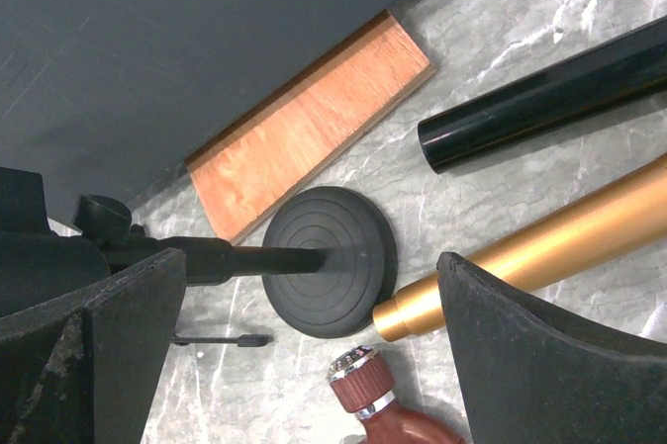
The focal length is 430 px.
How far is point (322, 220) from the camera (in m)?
0.31
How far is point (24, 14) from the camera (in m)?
0.27
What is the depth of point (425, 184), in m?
0.29
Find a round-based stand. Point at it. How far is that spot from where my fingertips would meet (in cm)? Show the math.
Where the fingertips would meet: at (309, 258), depth ≈ 14.9 cm
Round-based stand: at (329, 221), depth ≈ 30.4 cm
Forward = object depth − fingertip depth = 30.4 − 14.9 = 15.5 cm
Right of the fingertips ≈ 0.8 cm
Down from the fingertips ≈ -0.7 cm
Total distance = √(forward² + right² + down²) = √(15.5² + 0.8² + (-0.7)²) = 15.5 cm
